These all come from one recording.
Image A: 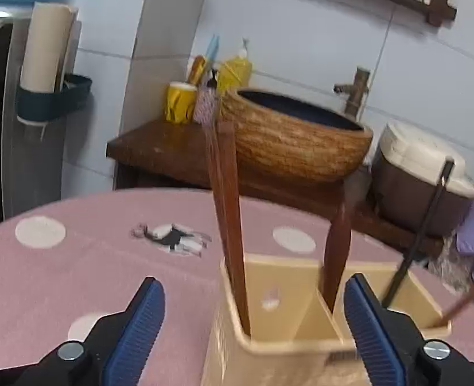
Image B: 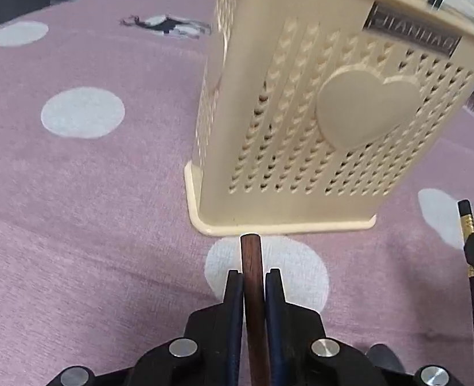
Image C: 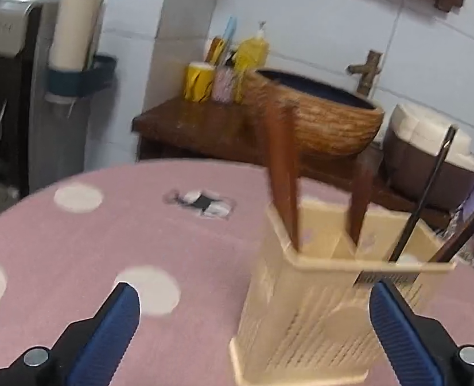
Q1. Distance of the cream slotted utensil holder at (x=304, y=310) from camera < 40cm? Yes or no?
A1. yes

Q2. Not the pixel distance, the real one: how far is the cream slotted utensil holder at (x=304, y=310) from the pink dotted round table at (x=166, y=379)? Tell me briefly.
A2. Roughly 13.8cm in a straight line.

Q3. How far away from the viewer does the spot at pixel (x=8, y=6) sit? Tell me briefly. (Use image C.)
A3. About 50.4cm.

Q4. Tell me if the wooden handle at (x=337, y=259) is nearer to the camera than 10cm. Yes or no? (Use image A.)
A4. no

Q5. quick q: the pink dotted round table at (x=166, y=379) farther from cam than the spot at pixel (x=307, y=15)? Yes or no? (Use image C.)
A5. no

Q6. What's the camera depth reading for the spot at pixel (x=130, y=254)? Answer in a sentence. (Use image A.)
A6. It's about 42.3cm away.

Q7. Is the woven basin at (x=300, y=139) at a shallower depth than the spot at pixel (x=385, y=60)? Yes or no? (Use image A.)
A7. yes

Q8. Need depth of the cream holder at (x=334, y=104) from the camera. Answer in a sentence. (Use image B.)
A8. It's roughly 14.4cm from the lens.

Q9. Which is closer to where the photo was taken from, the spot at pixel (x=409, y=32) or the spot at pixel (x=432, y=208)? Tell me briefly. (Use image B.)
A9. Going with the spot at pixel (x=409, y=32).

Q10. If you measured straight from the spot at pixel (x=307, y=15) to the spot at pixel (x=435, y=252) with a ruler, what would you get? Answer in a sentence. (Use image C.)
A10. The distance is about 99.5cm.

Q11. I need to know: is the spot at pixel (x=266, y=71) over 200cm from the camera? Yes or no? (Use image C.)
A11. no

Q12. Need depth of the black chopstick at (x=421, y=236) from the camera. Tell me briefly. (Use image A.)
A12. Estimated at 23.4cm.

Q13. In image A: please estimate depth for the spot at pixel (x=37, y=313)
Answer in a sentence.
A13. I'd say 29.5cm.

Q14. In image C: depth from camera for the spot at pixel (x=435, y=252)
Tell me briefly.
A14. Depth: 24.6cm.

